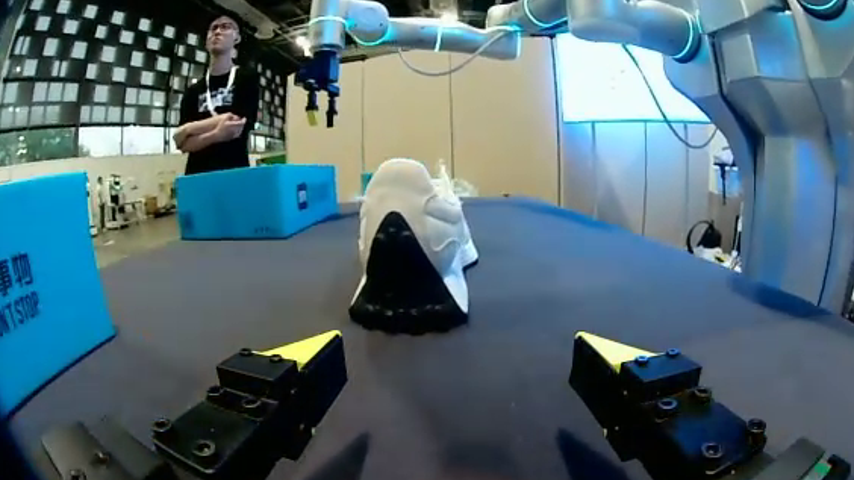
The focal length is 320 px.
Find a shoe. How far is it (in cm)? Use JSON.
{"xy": [418, 250], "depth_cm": 21.4}
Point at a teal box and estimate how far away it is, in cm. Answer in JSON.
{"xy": [262, 202], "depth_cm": 52.3}
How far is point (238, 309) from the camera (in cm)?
23.4
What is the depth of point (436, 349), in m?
0.198
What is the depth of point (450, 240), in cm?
24.1
